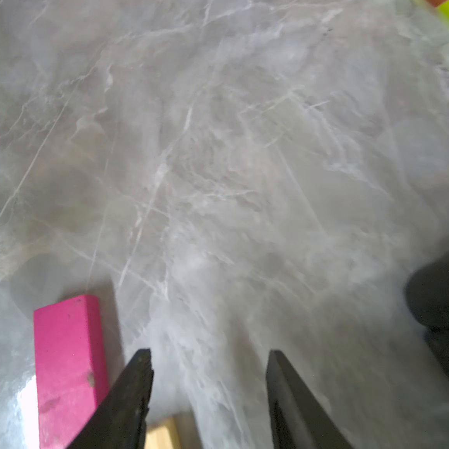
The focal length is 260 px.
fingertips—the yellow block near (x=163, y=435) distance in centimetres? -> 5.0
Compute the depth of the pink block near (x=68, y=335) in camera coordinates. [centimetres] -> 13.1
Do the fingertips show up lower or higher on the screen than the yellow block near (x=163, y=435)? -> higher
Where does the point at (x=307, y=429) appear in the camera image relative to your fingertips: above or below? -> below
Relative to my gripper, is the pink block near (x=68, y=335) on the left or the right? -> left
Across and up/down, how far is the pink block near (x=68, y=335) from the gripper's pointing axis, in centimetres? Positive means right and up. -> (-7.1, -2.0)
